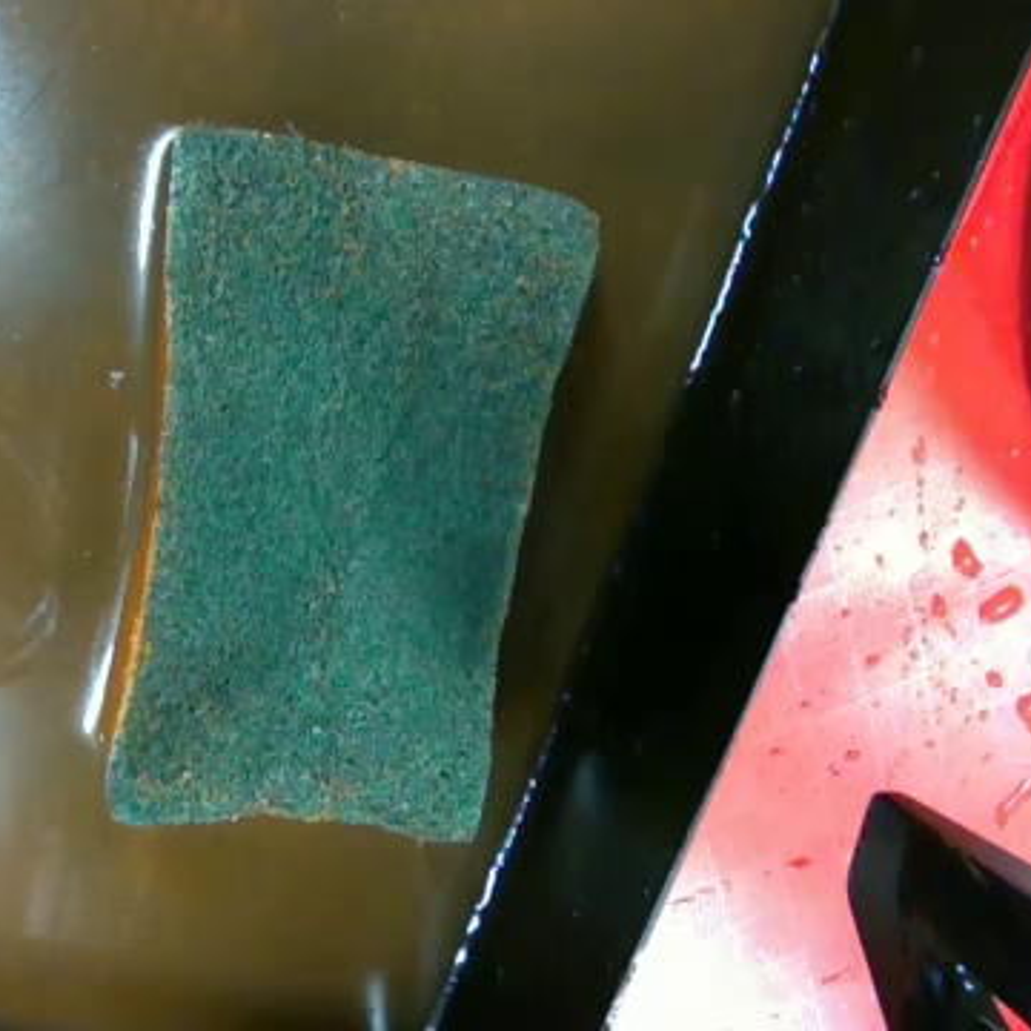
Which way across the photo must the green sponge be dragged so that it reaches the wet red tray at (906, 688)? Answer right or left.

Right.

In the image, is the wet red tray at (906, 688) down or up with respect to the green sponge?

Down.

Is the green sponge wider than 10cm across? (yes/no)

No.

